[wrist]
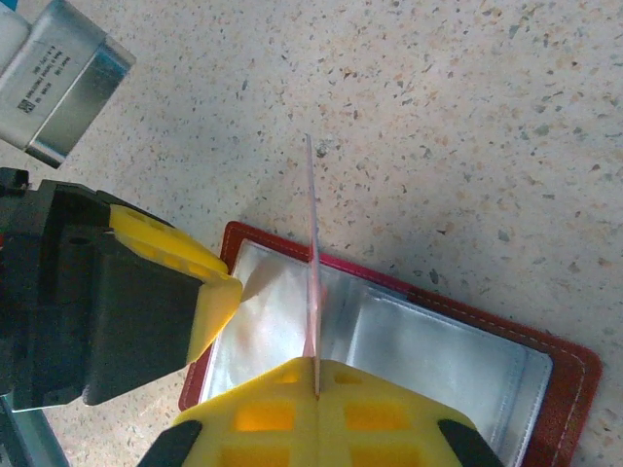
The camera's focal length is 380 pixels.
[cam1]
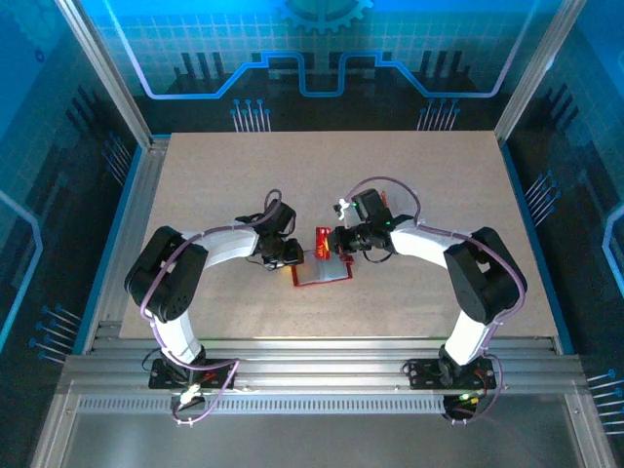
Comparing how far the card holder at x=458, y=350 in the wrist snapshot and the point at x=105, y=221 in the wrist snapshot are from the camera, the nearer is the card holder at x=458, y=350 in the wrist snapshot.
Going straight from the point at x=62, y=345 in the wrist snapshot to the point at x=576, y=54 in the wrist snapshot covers 18.8 centimetres.
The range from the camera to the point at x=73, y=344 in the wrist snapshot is 12.8 centimetres.
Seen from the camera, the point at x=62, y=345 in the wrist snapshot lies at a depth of 12.7 centimetres.
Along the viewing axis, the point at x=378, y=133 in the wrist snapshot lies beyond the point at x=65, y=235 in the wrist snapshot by 2.9 centimetres.
